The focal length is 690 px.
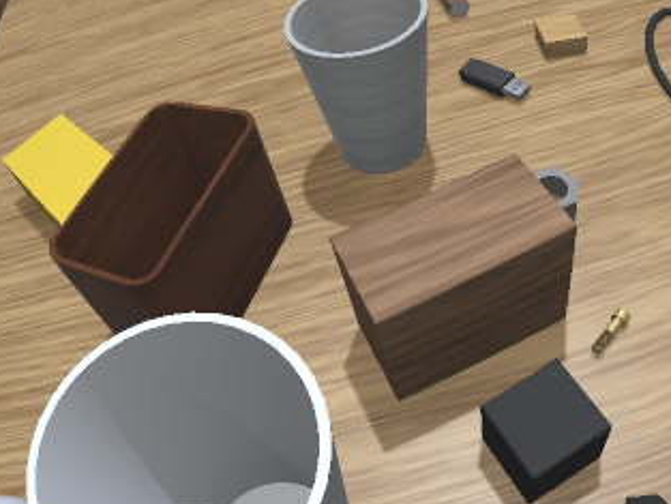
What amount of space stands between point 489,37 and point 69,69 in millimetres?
323

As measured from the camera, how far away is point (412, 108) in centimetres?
33.7

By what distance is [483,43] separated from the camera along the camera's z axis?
422 mm

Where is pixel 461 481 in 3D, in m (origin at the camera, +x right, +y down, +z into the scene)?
(0.050, 0.092, 0.263)

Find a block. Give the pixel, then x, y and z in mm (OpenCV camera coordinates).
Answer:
(543, 430), at (73, 64, 233)

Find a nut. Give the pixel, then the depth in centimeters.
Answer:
[560,187], 33.1 centimeters

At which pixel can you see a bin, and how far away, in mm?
[159,204], 351 mm

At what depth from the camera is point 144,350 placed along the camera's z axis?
20.3 centimetres

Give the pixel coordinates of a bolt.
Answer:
[612,329]

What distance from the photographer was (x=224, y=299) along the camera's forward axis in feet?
1.026

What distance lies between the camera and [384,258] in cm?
25.3

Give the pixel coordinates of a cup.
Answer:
[194, 449]

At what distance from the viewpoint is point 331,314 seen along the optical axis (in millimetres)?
323

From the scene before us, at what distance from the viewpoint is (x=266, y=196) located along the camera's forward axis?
0.330 metres

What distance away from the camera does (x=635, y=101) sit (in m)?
0.365

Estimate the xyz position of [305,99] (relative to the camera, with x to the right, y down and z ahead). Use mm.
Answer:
(-19, -95, 422)
